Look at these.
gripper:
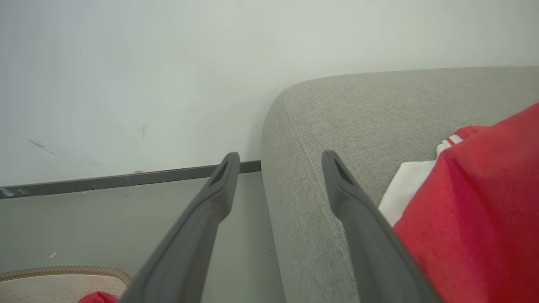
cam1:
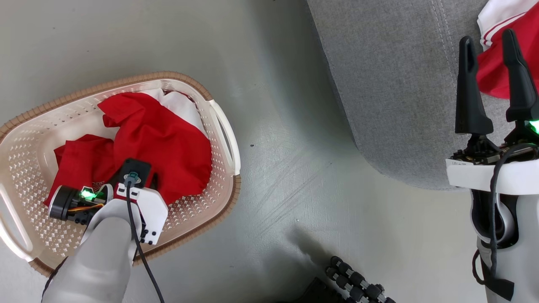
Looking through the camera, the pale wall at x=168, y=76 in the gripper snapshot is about 41.3 centimetres away.
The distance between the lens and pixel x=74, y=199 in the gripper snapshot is 55.2 centimetres.
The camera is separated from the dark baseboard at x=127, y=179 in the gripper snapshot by 57.9 centimetres.
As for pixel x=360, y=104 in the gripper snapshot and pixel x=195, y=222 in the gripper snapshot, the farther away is pixel x=360, y=104 in the gripper snapshot.
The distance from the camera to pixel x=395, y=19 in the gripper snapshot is 40.3 centimetres.
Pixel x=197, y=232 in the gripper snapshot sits 6.7 centimetres from the camera.
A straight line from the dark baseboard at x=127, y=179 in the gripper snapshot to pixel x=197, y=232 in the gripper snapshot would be 64.5 centimetres long.
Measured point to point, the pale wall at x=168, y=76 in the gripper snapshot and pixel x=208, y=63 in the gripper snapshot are 8.7 centimetres apart.
